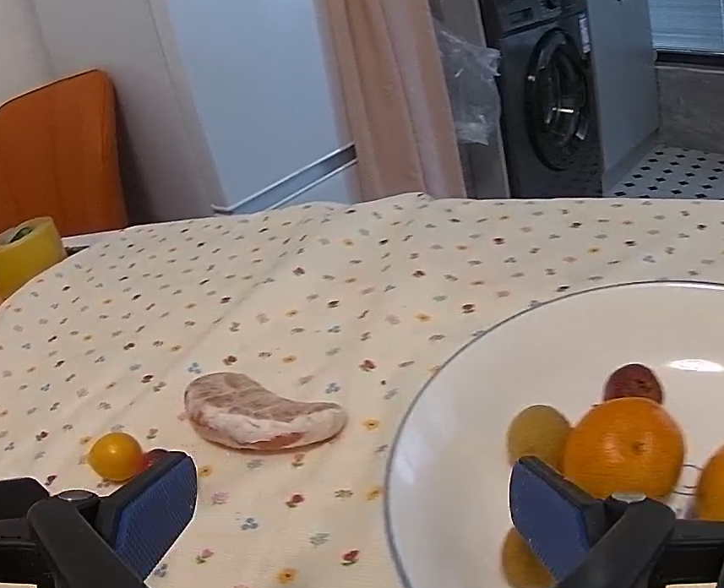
<question>Work out how far point (337, 328) is from point (286, 7).
[A] 295 millimeters [B] 895 millimeters [C] 514 millimeters</question>
<answer>B</answer>
<question>Which one is more distant from the lens: point (286, 7) or point (337, 328)?
[A] point (337, 328) [B] point (286, 7)</question>
<answer>B</answer>
<question>Point (467, 21) — depth?
[A] 1463 millimeters [B] 6108 millimeters [C] 2989 millimeters</question>
<answer>A</answer>
<question>Report the point-to-point distance between point (617, 117) and point (335, 295).
[A] 1269 millimeters [B] 2089 millimeters</question>
<answer>B</answer>
<question>Please give distance of point (445, 405) from point (24, 539).
[A] 178 millimeters [B] 752 millimeters [C] 87 millimeters [D] 366 millimeters</question>
<answer>A</answer>
<question>Range to point (335, 295)?
[A] 193 millimeters [B] 402 millimeters [C] 93 millimeters [D] 835 millimeters</question>
<answer>B</answer>
<question>Compare point (24, 539) with point (617, 117): which one is closer to the camera?
[A] point (617, 117) [B] point (24, 539)</question>
<answer>B</answer>
